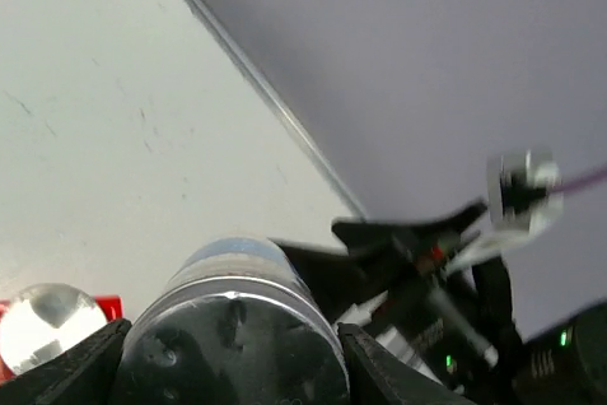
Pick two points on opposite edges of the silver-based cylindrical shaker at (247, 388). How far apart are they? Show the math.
Physical size ≈ 5.2 cm
Edges: (113, 393), (348, 385)
Size in the image = √((348 − 113)² + (393 − 385)²) = 235 px
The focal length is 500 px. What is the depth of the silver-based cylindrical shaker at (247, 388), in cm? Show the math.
Depth = focal length × physical size / size in the image = 500 × 5.2 / 235 = 11.1 cm
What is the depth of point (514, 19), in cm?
49.2
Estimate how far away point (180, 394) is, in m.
0.11
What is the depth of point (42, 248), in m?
0.49
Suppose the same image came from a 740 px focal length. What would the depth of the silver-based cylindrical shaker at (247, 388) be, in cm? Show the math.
Depth = focal length × physical size / size in the image = 740 × 5.2 / 235 = 16.4 cm
